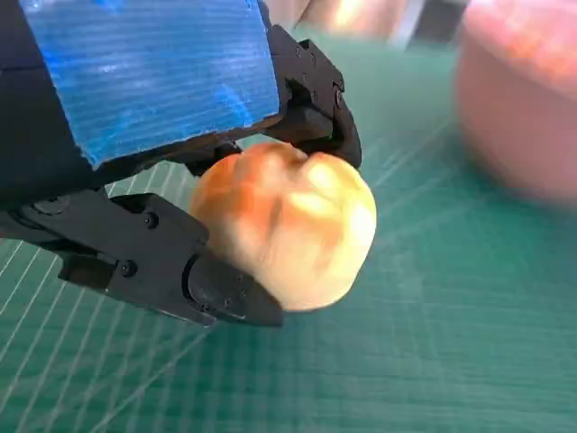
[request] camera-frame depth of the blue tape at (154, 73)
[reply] It's about 5.8 centimeters away.
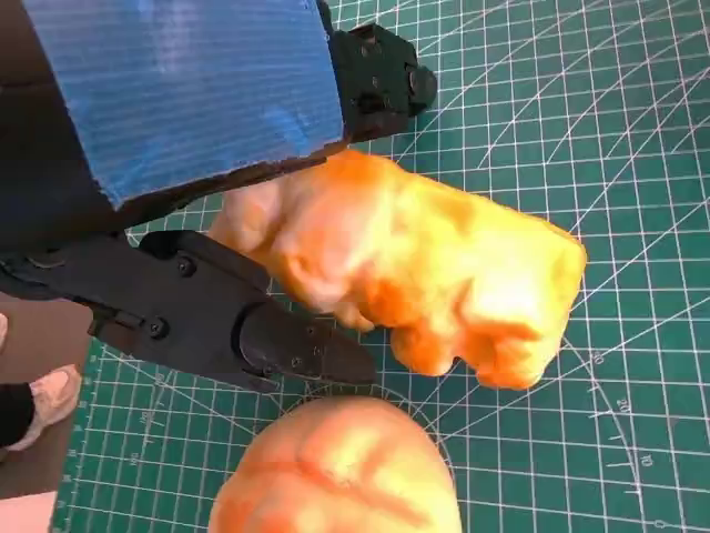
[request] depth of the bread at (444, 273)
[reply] It's about 10.2 centimeters away.
